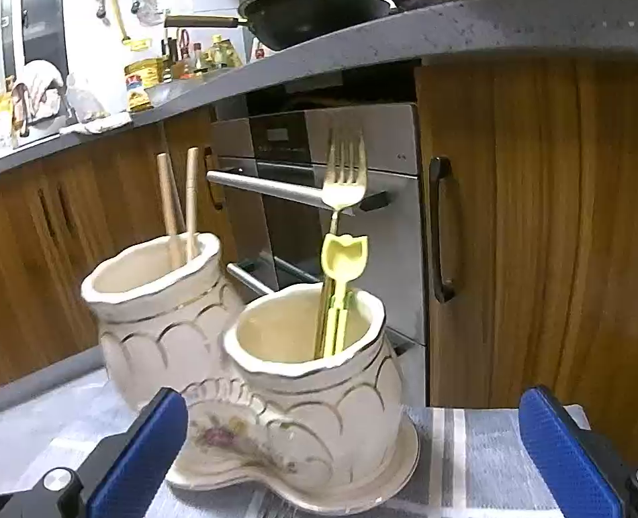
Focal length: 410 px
At what distance from the camera does point (37,417) appear? In cm, please. Digits only.
Answer: 105.1
At what distance from the camera does point (616,54) appear? In cm, please. Digits only.
Answer: 19.3
At what distance from the camera does point (523,241) appear? In cm, please. Digits only.
Answer: 32.5
At what distance from the camera does point (628,497) appear? In cm, please. Digits only.
Answer: 5.3
At what distance from the camera does point (490,54) appear? In cm, please. Digits only.
Answer: 27.4
At what distance from the camera does point (394,139) appear? In cm, please. Digits only.
Answer: 41.7
Distance of point (518,478) from the lens? In cm, please. Digits only.
Answer: 20.7
